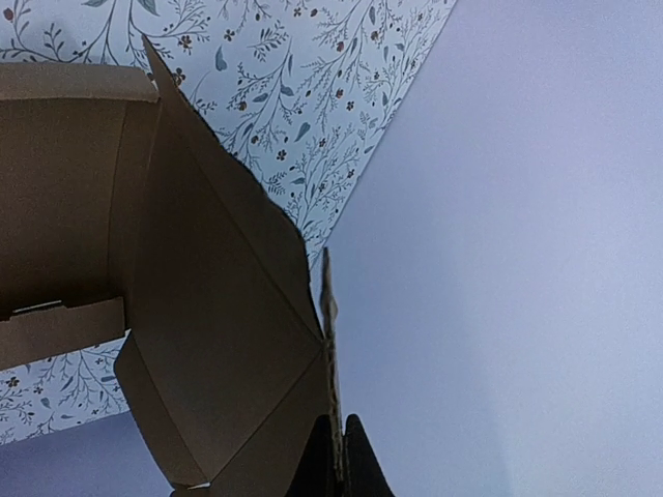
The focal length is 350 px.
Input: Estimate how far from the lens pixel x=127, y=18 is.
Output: 8.6 inches
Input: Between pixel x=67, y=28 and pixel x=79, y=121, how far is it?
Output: 3.1 inches
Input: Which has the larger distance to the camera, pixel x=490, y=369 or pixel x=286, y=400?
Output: pixel x=490, y=369
